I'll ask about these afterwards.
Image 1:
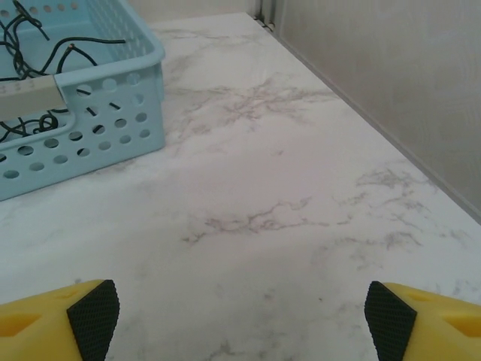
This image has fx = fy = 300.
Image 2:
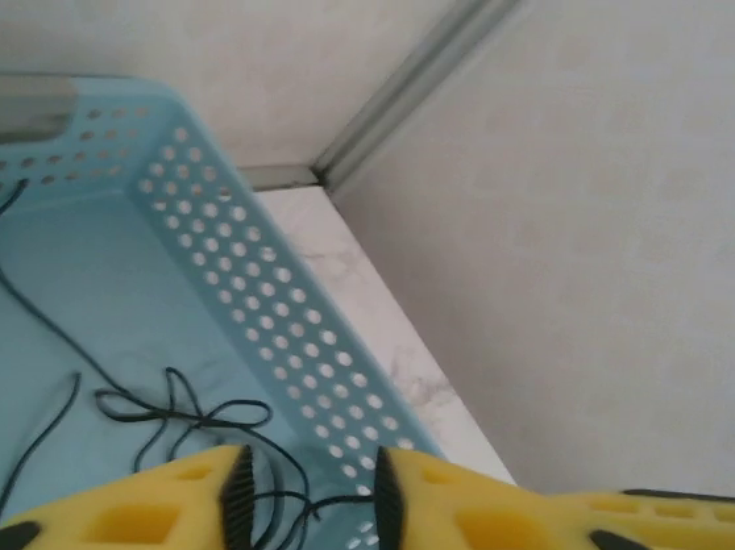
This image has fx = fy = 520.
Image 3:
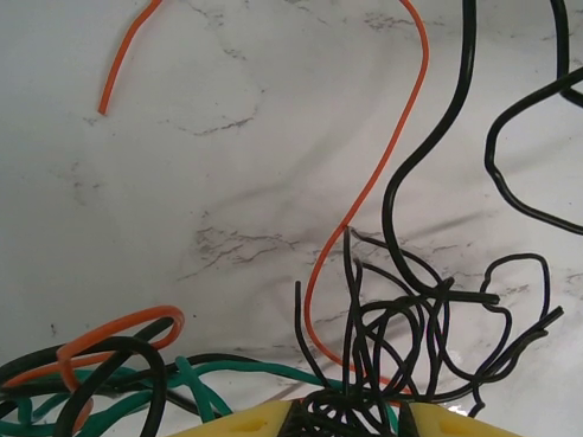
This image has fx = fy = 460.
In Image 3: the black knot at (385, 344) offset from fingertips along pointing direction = 2.5 inches.
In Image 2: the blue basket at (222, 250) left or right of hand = Left.
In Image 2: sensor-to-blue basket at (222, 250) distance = 12.4 inches.
